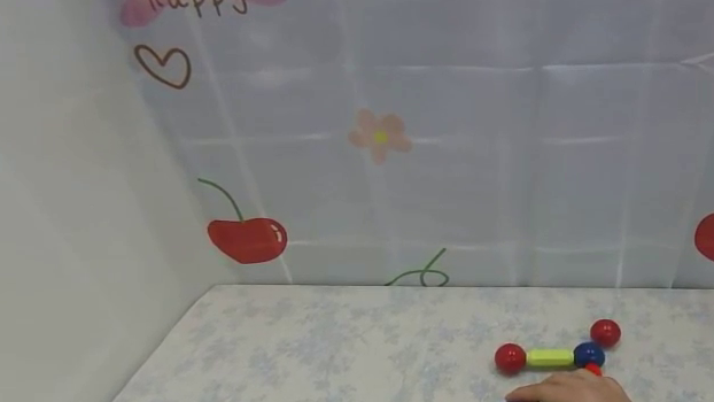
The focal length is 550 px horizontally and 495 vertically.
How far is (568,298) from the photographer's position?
0.65 m

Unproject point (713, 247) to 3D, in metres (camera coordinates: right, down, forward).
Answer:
(0.433, 0.061, 0.594)

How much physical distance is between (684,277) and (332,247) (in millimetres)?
463

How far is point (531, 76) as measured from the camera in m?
0.55

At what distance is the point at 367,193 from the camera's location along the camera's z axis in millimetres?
682

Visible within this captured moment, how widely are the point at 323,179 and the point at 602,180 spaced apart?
1.078ft

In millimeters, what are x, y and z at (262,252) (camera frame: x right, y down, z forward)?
(-120, 77, 774)

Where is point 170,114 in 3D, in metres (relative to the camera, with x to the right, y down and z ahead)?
(-0.197, -0.103, 0.676)

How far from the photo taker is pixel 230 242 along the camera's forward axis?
2.522ft

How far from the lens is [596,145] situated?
1.871 feet

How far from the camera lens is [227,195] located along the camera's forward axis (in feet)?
2.39

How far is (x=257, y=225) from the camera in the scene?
74.8cm

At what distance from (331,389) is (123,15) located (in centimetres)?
46.6

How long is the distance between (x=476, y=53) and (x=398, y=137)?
135 mm

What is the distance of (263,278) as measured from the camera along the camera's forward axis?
794mm

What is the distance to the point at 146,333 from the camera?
0.71 meters
